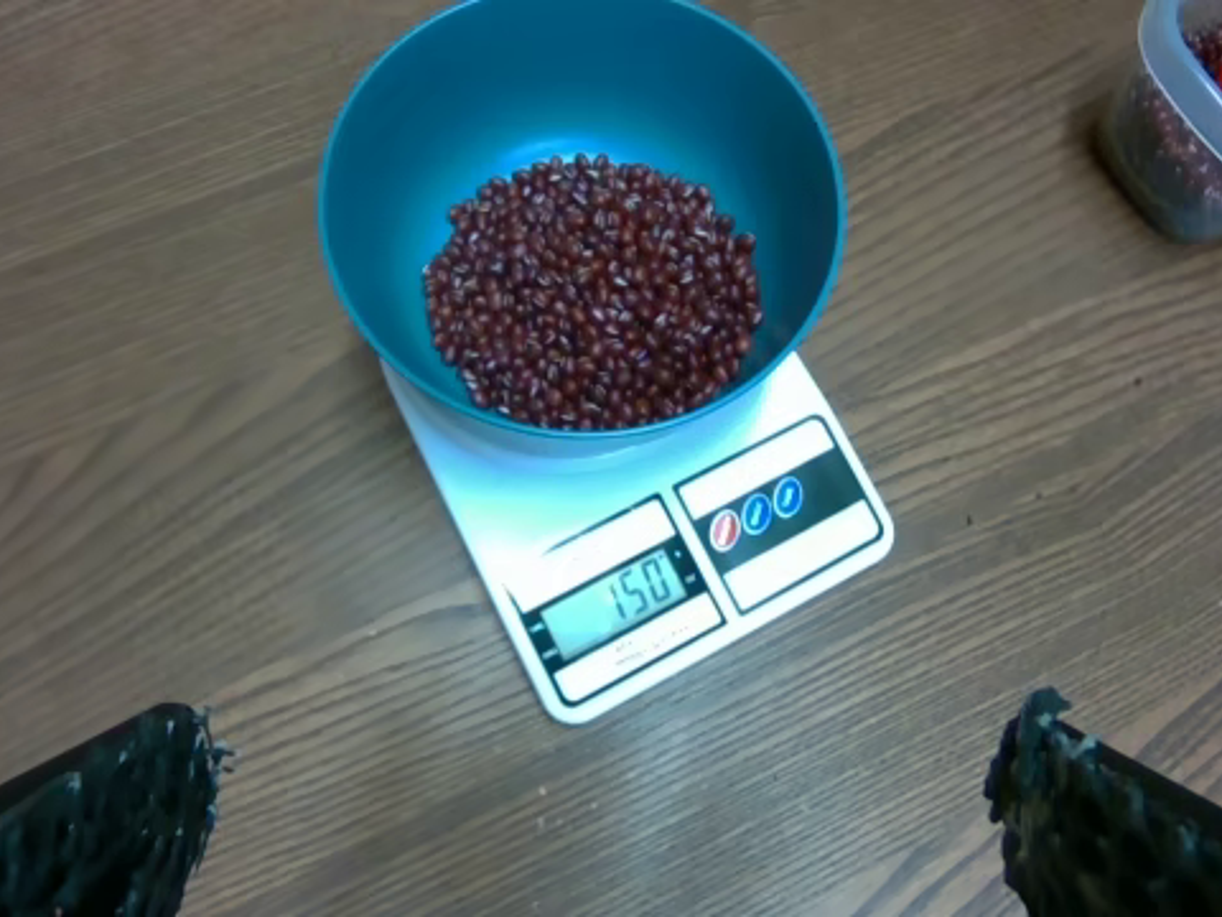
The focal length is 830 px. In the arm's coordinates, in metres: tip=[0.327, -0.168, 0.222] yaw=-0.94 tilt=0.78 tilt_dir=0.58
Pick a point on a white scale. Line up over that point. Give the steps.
White scale: at (650, 546)
Spot straight below the gripper: (577, 744)
Offset right in the image ≈ 0.025 m
Offset up in the image ≈ 0.073 m
Image right, in the arm's axes = (cos(yaw), sin(yaw)) = (cos(-0.94), sin(-0.94)) = (0.590, -0.808)
Image up, in the arm's axes = (-sin(yaw), cos(yaw)) = (0.808, 0.590)
Move = offset right * image right + offset up * image up = 0.025 * (0.590, -0.808) + 0.073 * (0.808, 0.590) = (0.074, 0.023) m
Target = tip + move = (0.327, -0.168) + (0.074, 0.023) = (0.401, -0.145) m
Distance to move = sqrt(0.074^2 + 0.023^2) = 0.077 m
Lined up already (within 0.02 m)? 0.077 >= 0.02, so no
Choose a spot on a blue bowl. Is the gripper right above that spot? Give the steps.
Blue bowl: at (525, 80)
Spot straight below the gripper: (577, 744)
Offset right in the image ≈ -0.028 m
Offset up in the image ≈ 0.240 m
Image right, in the arm's axes = (cos(yaw), sin(yaw)) = (cos(-0.94), sin(-0.94)) = (0.590, -0.808)
Image up, in the arm's axes = (-sin(yaw), cos(yaw)) = (0.808, 0.590)
Move = offset right * image right + offset up * image up = -0.028 * (0.590, -0.808) + 0.240 * (0.808, 0.590) = (0.177, 0.164) m
Target = tip + move = (0.327, -0.168) + (0.177, 0.164) = (0.504, -0.004) m
Distance to move = sqrt(0.177^2 + 0.164^2) = 0.241 m
Lined up (within 0.02 m)? 0.241 >= 0.02, so no
